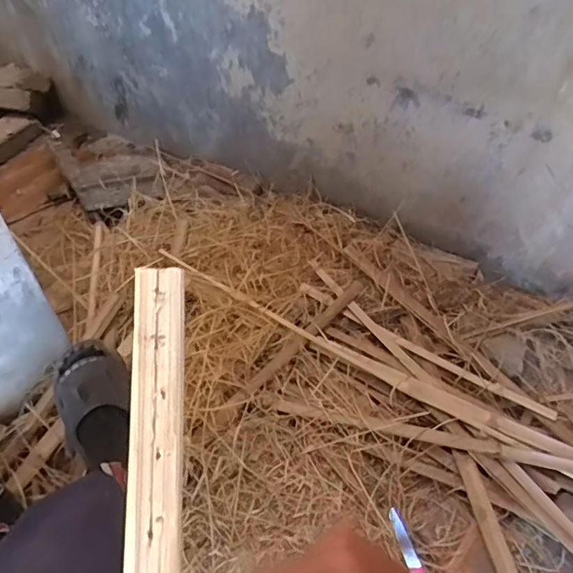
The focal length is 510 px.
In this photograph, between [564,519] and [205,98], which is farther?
[205,98]

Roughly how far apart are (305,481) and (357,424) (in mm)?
140

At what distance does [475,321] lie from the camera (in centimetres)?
112.8

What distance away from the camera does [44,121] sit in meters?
1.675

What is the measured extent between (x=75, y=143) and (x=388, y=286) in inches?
41.84

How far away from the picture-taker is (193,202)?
129.4 centimetres

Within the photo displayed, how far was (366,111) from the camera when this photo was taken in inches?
45.18

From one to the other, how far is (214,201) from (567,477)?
968 mm

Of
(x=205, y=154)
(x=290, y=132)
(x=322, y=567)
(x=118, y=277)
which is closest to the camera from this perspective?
(x=322, y=567)

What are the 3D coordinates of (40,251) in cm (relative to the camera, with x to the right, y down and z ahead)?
(-63.3, -9.1, 131.0)

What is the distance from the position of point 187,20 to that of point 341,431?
1.010 metres

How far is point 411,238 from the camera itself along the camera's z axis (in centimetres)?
127.8

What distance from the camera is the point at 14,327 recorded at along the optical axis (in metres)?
0.902

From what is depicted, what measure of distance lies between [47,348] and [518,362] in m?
0.932

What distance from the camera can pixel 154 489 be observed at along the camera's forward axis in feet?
0.933

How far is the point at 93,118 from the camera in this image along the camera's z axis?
163.2 centimetres

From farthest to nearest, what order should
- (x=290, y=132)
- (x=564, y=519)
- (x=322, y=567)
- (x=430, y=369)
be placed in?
(x=290, y=132), (x=430, y=369), (x=564, y=519), (x=322, y=567)

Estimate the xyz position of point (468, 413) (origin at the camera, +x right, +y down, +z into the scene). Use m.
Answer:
(0.344, 0.239, 0.959)

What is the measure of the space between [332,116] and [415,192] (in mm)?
268

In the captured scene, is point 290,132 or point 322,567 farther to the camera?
point 290,132

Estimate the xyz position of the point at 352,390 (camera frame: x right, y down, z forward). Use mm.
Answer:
(130, 205, 1006)

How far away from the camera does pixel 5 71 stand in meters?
1.562

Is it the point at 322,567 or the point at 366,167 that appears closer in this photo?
the point at 322,567
